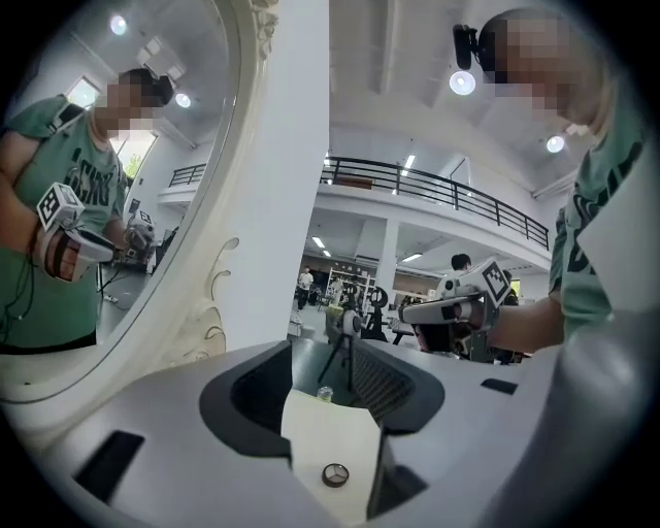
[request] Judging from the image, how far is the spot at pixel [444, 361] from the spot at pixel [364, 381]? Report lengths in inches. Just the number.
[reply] 2
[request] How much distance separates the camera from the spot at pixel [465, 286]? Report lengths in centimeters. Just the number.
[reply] 20
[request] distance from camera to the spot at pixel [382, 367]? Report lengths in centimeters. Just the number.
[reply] 7
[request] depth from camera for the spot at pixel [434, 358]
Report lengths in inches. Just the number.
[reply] 3
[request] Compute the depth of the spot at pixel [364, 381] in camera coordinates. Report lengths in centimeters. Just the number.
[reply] 9
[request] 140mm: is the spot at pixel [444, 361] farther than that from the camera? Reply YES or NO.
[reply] NO.
